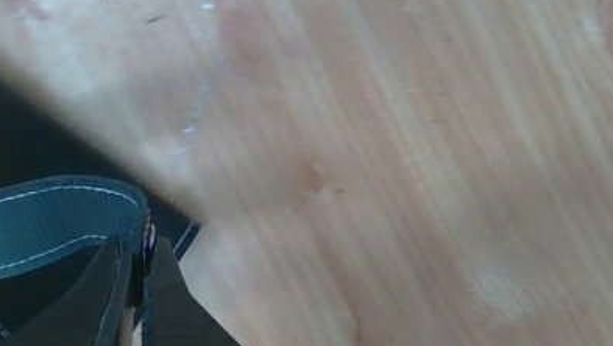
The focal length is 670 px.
Question: distance camera the surface at (99, 75)
[1] 40.8 centimeters
[2] 21.3 centimeters
Answer: 2

Question: What depth does the camera see the surface at (415, 81) at?
[1] 21.2 centimeters
[2] 13.3 centimeters
Answer: 1

Question: Calculate the distance from the surface at (139, 44) to the surface at (545, 77).
[1] 6.0 centimeters
[2] 12.2 centimeters
Answer: 2

Question: Please report the distance between the lens and the surface at (559, 226).
[1] 10.6 centimeters
[2] 21.9 centimeters
Answer: 2

Question: how far between the surface at (559, 226) and the surface at (142, 25)
[1] 31.0 centimeters
[2] 14.1 centimeters
[3] 20.9 centimeters
[4] 9.5 centimeters
Answer: 2

Question: Determine the distance from the surface at (99, 75) to the surface at (415, 81).
[1] 4.9 centimeters
[2] 2.4 centimeters
[3] 10.0 centimeters
Answer: 3

Question: Work out how far the surface at (139, 44) is from the camera's viewpoint.
[1] 21.1 centimeters
[2] 10.4 centimeters
Answer: 1

